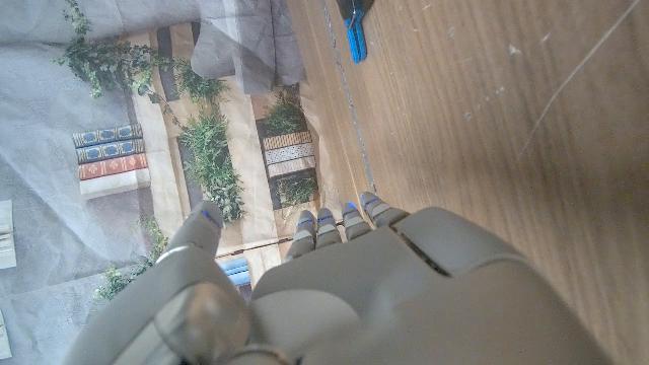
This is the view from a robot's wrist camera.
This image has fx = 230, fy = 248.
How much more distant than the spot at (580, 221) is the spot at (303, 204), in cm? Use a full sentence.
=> The difference in camera distance, the spot at (303, 204) minus the spot at (580, 221), is 46.9 cm.
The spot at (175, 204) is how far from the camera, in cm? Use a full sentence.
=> The spot at (175, 204) lies at roughly 52.4 cm from the camera.
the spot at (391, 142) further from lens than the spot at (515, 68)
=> yes
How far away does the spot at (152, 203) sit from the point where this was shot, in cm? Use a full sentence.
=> The depth of the spot at (152, 203) is 51.5 cm.
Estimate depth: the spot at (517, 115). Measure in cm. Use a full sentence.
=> Looking through the camera, the spot at (517, 115) is about 10.7 cm away.
